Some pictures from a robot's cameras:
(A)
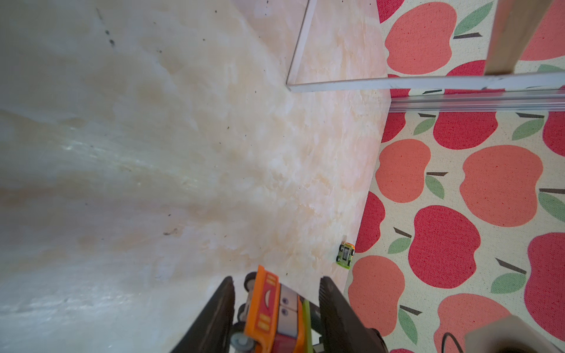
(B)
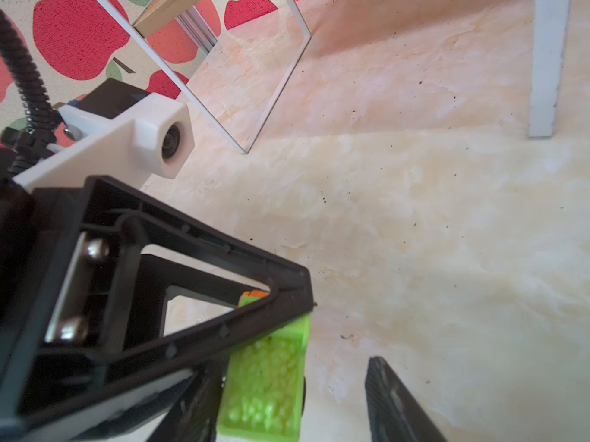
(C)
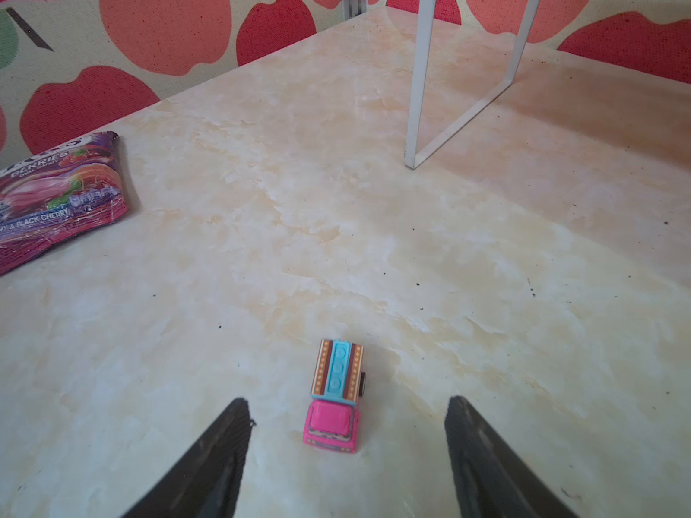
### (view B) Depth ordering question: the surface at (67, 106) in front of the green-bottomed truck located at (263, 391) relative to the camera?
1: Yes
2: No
2

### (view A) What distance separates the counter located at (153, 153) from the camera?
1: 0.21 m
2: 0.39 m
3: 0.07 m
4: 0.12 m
4

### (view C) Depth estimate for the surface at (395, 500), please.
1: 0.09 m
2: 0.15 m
2

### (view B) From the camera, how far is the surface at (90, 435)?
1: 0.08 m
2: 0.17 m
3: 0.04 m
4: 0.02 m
1

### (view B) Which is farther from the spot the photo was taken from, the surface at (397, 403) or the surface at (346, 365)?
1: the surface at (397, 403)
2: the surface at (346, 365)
2

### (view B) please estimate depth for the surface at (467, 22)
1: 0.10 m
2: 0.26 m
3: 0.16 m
2

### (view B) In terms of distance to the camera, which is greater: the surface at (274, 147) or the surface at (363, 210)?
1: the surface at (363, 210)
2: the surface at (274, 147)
2

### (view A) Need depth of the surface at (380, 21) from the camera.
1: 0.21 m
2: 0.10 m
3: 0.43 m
3

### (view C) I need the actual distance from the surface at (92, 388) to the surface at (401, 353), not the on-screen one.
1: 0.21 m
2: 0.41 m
1

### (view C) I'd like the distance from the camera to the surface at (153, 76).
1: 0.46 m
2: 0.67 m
1

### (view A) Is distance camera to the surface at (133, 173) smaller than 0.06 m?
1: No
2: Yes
1

